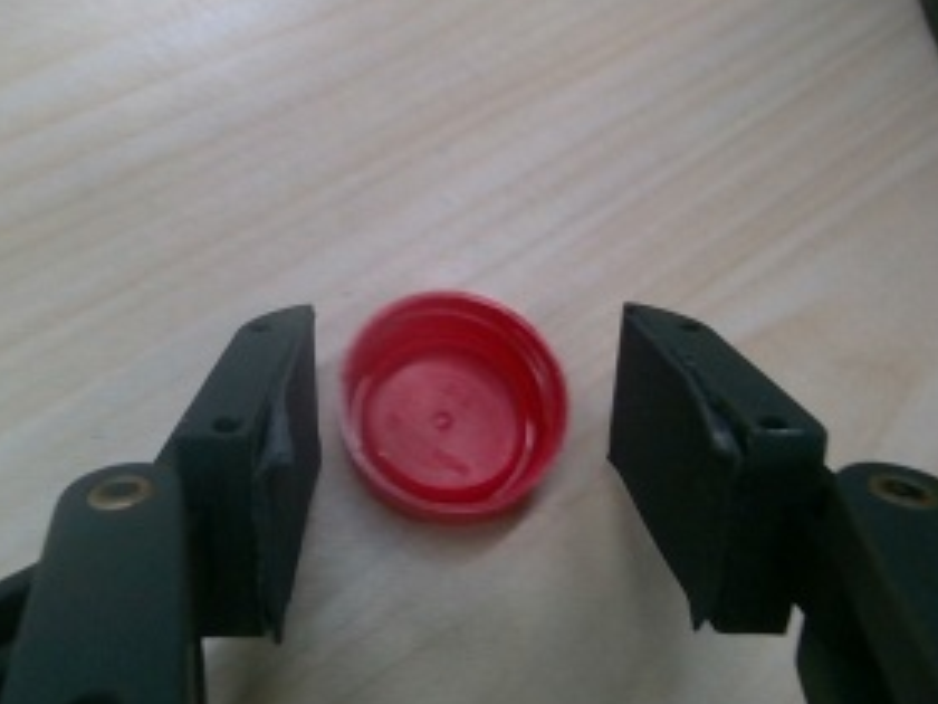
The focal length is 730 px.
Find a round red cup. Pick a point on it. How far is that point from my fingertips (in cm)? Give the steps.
Where the fingertips would meet: pixel (461, 367), depth: about 11.4 cm
Round red cup: pixel (450, 377), depth: about 11.6 cm
Ahead = object depth - fingertip depth = 11.6 - 11.4 = 0.2 cm
Right of the fingertips: about -0.1 cm
Down from the fingertips: about 0.2 cm
Distance = sqrt(ahead^2 + right^2 + down^2) = sqrt(0.2^2 + (-0.1)^2 + 0.2^2) = 0.3 cm
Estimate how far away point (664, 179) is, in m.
0.139
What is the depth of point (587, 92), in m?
0.148
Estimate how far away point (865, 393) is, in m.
0.123
